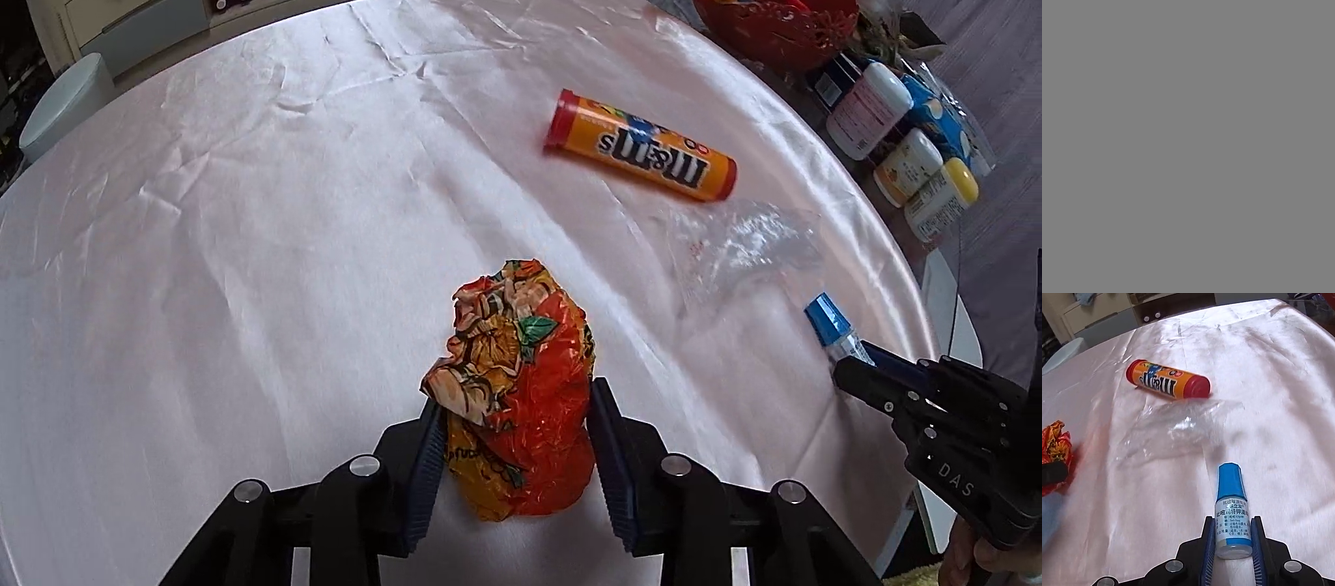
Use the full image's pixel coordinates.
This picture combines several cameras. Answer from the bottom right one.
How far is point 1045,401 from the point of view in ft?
1.13

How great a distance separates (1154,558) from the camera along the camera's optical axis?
125 mm

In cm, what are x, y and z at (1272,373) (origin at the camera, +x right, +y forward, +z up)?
(7.8, 20.0, 6.6)

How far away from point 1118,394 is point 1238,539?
0.716 feet

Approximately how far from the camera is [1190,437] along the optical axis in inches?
6.95

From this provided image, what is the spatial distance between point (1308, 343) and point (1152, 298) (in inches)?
53.03

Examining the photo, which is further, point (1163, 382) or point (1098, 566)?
point (1163, 382)

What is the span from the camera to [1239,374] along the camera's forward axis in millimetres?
213

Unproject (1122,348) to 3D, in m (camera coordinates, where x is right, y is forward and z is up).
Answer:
(-0.121, 0.363, 0.162)

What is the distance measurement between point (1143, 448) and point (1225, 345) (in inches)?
6.52

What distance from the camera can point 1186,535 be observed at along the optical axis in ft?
0.42

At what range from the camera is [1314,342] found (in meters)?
0.20

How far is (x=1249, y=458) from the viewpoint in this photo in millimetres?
150

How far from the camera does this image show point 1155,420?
0.20 meters

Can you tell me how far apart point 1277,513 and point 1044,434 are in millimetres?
200

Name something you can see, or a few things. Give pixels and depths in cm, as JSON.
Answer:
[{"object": "small blue-capped dropper bottle", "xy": [1232, 518], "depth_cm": 10.7}]

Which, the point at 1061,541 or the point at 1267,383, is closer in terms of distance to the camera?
the point at 1061,541
